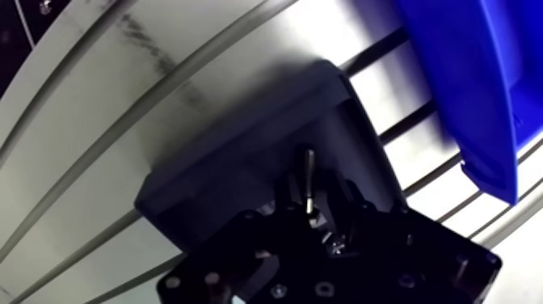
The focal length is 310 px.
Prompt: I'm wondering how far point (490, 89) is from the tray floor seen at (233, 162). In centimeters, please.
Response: 11.8

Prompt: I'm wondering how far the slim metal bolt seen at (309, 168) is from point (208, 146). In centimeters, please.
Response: 5.5

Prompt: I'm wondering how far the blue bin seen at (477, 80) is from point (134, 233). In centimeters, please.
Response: 22.6

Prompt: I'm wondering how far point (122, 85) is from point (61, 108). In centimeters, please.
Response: 4.6

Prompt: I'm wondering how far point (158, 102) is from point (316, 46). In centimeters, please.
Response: 8.9

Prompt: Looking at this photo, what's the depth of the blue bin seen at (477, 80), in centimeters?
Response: 10.3

